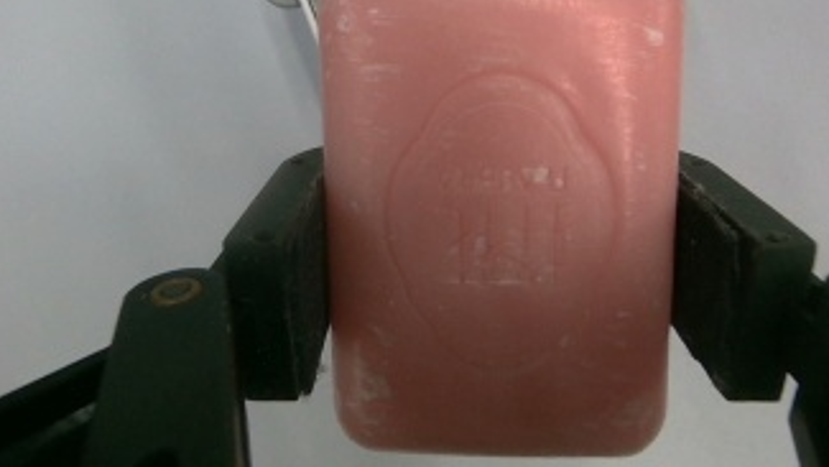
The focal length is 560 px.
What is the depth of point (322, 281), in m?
0.083
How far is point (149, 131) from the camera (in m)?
0.200
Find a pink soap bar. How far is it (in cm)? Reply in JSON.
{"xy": [503, 52], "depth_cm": 7.6}
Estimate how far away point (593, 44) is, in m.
0.076
